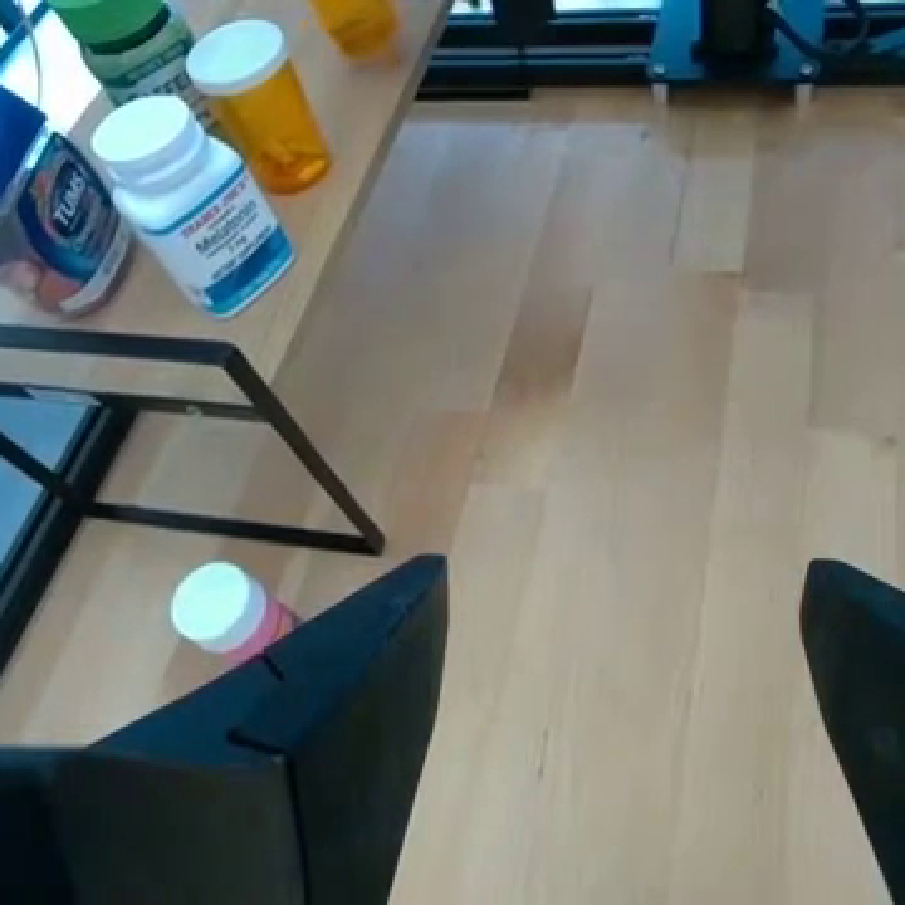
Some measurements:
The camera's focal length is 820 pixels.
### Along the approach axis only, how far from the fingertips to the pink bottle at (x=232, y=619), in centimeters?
22.1 cm

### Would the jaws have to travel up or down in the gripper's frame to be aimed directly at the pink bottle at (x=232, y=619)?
Down

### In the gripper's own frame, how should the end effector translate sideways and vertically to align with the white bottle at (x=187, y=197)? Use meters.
Left: 0.153 m and up: 0.044 m

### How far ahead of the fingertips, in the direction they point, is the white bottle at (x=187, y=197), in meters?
0.231 m

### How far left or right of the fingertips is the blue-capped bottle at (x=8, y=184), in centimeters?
Left: 22.9 cm

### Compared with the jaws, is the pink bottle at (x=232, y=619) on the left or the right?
Left

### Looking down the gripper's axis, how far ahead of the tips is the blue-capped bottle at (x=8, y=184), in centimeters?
24.2 cm

